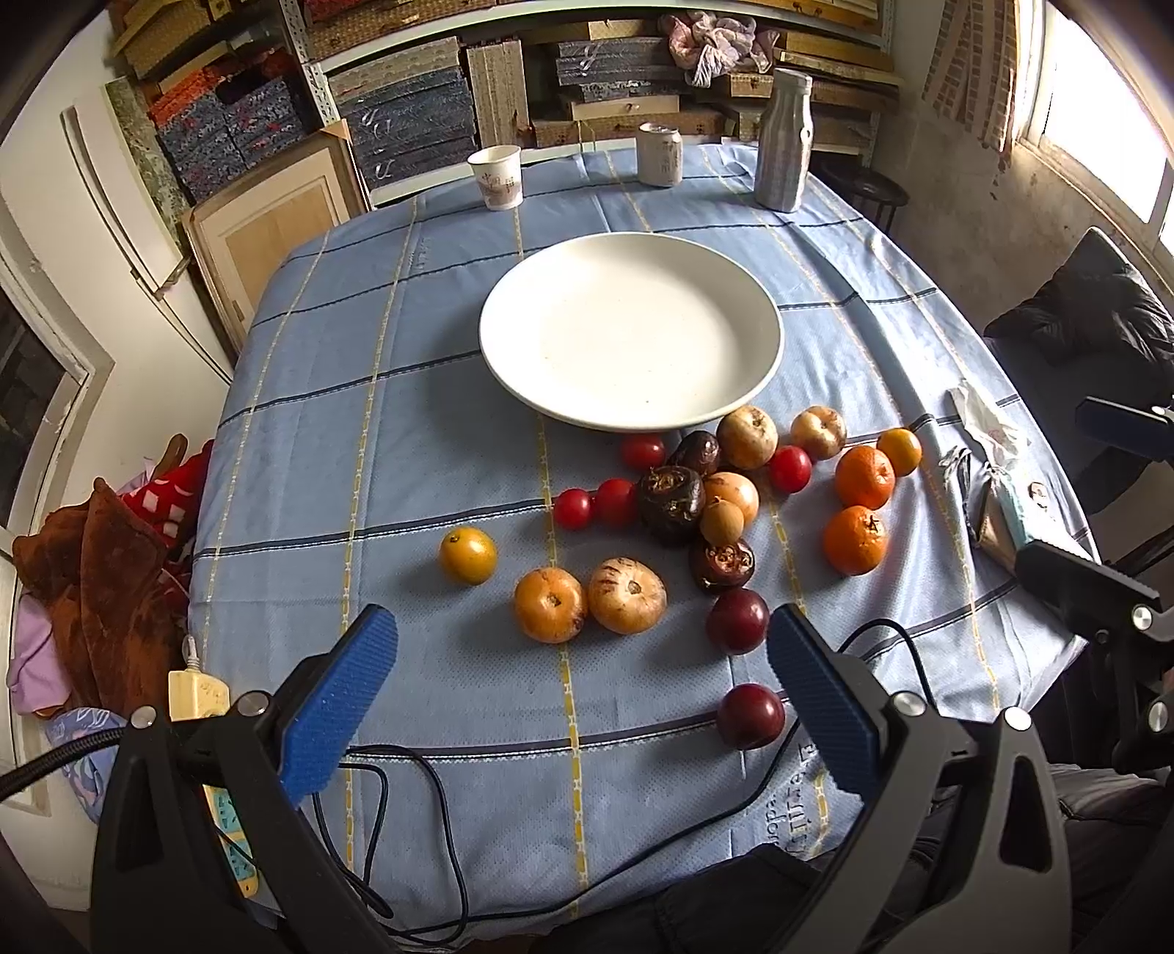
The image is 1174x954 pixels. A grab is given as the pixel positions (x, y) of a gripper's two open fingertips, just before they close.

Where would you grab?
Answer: [[587, 561], [596, 652]]

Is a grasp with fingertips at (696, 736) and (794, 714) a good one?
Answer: Yes

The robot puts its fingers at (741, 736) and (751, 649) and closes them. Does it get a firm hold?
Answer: No

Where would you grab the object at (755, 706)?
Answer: [[739, 766], [750, 667]]

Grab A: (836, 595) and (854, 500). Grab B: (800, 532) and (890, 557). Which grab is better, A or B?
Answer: B

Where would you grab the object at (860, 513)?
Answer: [[820, 511], [875, 586]]

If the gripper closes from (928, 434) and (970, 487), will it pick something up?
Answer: Yes

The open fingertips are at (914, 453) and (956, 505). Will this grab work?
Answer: No

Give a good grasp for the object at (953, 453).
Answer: [[935, 445], [963, 476]]

